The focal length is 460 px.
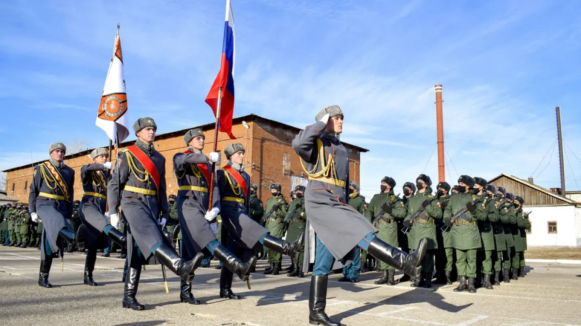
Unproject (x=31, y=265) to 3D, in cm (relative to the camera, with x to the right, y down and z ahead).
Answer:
(-586, 231, 1042)

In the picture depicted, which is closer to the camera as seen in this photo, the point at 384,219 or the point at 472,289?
the point at 472,289

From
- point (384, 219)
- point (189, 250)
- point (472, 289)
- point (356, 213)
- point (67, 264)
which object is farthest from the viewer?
point (67, 264)

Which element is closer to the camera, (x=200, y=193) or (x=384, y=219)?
(x=200, y=193)

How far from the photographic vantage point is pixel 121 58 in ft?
24.2

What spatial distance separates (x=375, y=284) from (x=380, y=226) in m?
1.34

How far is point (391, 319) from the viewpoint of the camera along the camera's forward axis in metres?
4.73

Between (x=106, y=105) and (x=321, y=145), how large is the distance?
3880mm

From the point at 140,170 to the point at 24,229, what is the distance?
17.4 metres

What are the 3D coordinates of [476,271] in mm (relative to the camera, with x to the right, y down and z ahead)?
(3098, 1817, 7684)

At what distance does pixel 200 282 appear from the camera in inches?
314

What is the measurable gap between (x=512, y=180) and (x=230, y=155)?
37.0m

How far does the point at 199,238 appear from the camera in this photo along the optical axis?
17.9 ft

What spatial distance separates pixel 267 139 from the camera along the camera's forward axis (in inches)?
1268

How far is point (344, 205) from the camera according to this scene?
15.3ft

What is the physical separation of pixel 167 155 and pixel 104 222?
1194 inches

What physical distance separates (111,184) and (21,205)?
1956 cm

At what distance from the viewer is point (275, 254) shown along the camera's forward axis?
10352 mm

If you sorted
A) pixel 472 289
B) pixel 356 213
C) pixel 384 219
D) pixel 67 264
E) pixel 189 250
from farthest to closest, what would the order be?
1. pixel 67 264
2. pixel 384 219
3. pixel 472 289
4. pixel 189 250
5. pixel 356 213

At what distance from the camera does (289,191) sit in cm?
3372

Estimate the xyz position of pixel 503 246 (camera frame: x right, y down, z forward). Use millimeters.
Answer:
(4317, 1690, 9344)

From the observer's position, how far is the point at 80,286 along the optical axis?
23.0 feet

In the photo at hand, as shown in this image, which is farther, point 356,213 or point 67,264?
point 67,264
